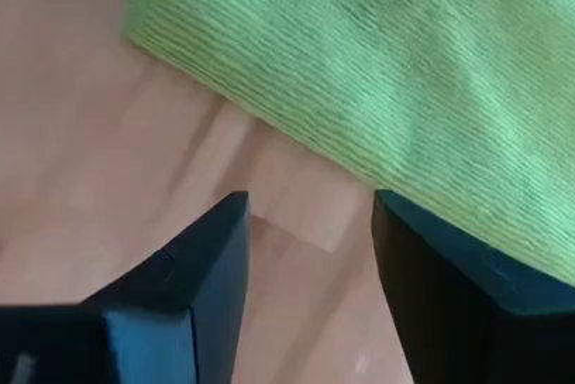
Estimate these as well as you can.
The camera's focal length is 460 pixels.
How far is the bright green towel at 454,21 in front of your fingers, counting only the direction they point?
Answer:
6.0 cm
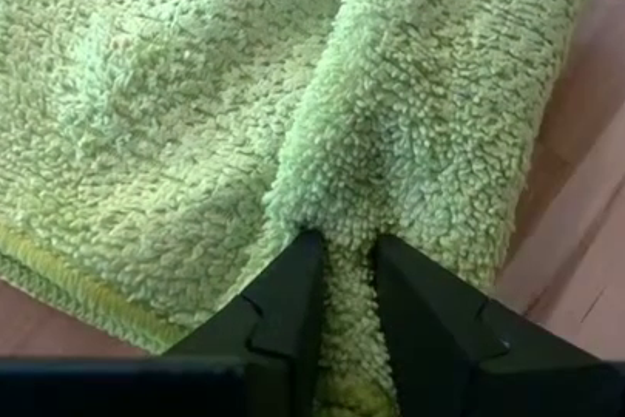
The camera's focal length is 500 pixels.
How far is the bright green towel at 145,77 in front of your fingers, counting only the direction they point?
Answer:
1.1 cm
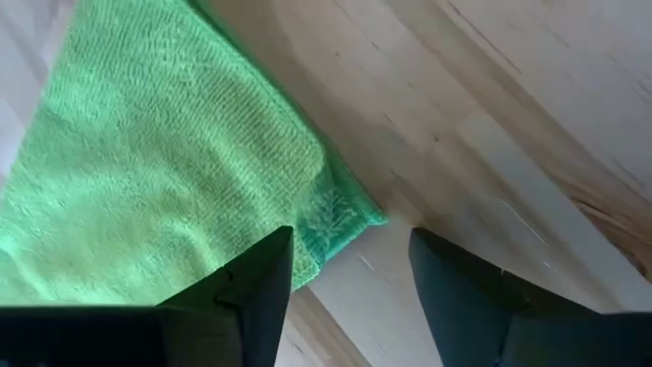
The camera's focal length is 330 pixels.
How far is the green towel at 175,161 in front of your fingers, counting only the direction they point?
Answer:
3.0 cm
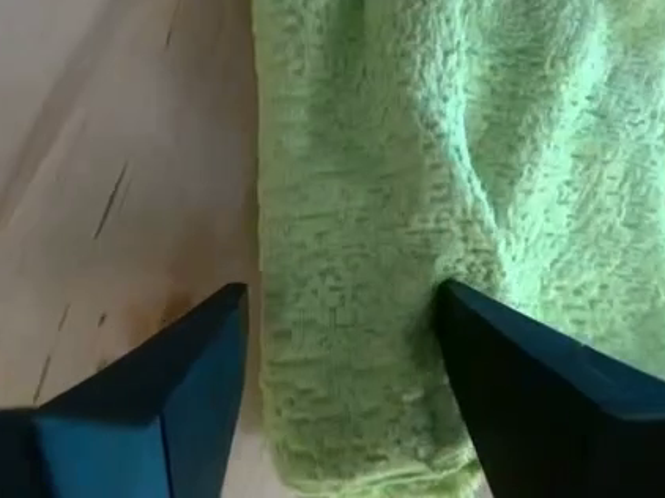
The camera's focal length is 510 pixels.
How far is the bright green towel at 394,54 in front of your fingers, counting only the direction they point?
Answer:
2.4 cm
